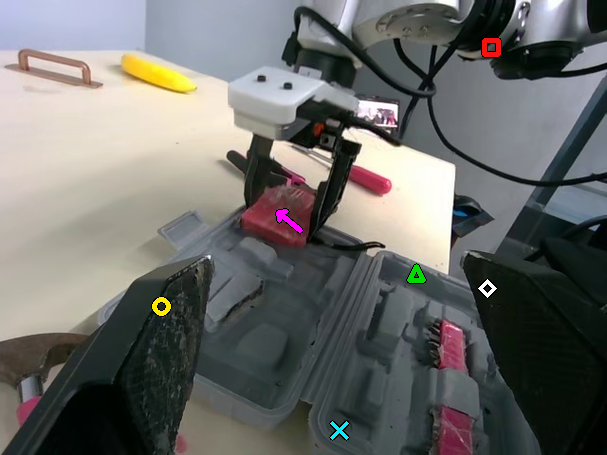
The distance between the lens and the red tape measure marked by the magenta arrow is 12.6 in.
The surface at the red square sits 11.8 in from the camera.
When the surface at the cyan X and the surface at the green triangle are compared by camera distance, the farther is the surface at the green triangle.
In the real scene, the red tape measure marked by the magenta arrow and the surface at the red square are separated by 8.7 in, point to point.
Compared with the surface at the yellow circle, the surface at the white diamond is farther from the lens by 0.9 in.
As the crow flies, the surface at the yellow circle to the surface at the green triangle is 11.0 in.
